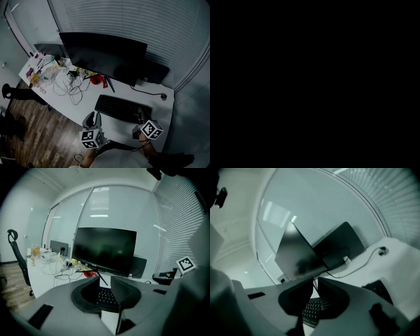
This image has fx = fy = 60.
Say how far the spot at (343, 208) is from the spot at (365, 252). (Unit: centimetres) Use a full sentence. The distance separating the spot at (343, 208) and the spot at (365, 252) is roughly 35.3 cm.
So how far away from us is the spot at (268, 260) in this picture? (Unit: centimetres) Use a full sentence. The distance from the camera to the spot at (268, 260) is 114.7 cm.
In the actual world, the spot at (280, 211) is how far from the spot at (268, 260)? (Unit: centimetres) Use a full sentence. The straight-line distance between the spot at (280, 211) and the spot at (268, 260) is 119.6 cm.
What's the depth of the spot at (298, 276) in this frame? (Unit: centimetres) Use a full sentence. The spot at (298, 276) is at a depth of 46.0 cm.
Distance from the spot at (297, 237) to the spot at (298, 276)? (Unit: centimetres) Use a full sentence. The distance from the spot at (298, 276) to the spot at (297, 237) is 33.5 cm.
